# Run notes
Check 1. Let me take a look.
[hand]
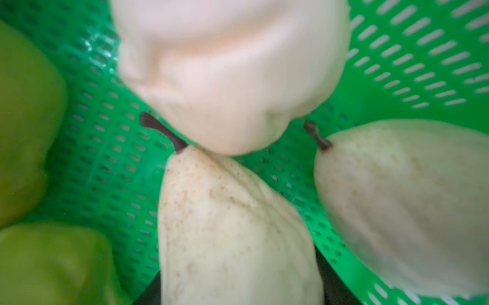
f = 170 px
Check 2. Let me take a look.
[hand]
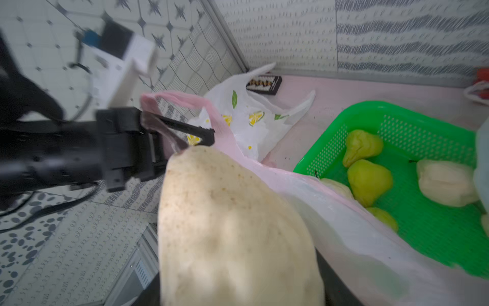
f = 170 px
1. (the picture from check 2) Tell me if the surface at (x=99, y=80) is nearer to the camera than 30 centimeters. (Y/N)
Y.
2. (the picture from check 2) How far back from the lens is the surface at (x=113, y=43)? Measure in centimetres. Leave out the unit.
15.9
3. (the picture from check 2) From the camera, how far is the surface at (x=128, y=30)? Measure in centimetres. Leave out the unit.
16.4
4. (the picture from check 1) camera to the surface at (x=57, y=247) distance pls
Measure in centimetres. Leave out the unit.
7.1
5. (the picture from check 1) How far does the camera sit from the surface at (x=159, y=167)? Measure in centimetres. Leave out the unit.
10.3
